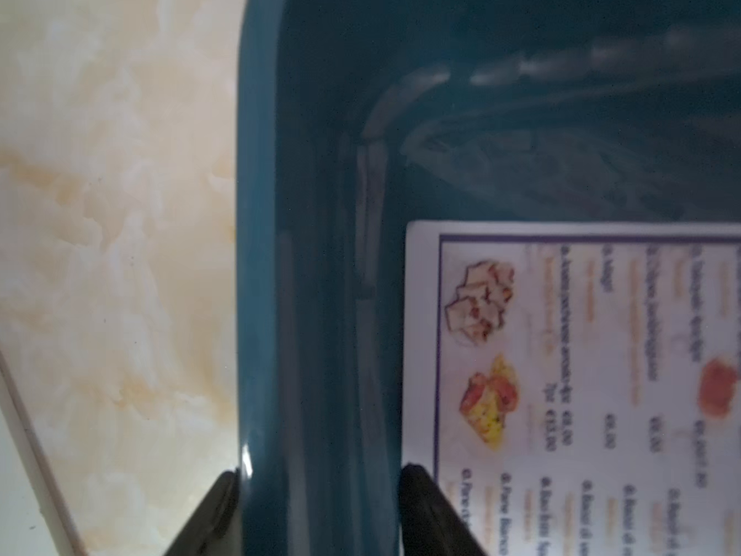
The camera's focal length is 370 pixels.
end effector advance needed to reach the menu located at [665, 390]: 22 mm
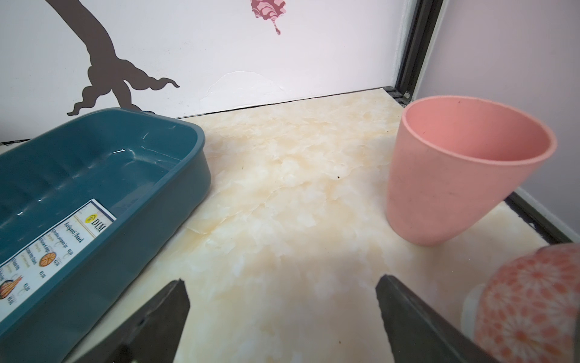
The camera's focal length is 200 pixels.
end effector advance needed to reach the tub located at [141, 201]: 83 mm
